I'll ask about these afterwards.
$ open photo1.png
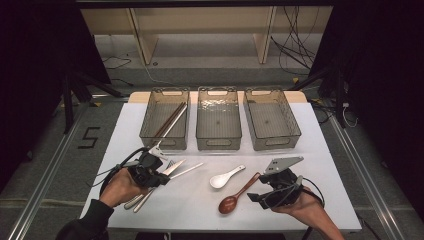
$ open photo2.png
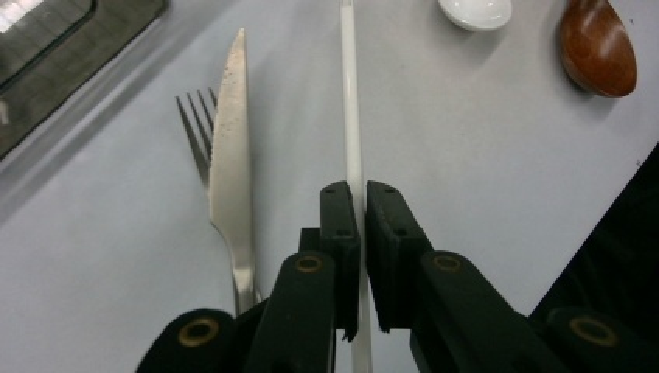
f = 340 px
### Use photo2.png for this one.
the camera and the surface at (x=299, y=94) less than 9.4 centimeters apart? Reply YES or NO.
NO

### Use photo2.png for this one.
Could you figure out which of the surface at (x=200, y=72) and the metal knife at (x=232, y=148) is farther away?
surface at (x=200, y=72)

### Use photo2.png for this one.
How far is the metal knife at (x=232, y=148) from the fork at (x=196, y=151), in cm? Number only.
3.1

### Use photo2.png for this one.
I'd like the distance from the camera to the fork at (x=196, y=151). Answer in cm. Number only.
18.2

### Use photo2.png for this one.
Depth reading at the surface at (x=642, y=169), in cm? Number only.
23.6

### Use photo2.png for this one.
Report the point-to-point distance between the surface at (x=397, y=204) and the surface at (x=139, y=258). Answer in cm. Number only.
14.7

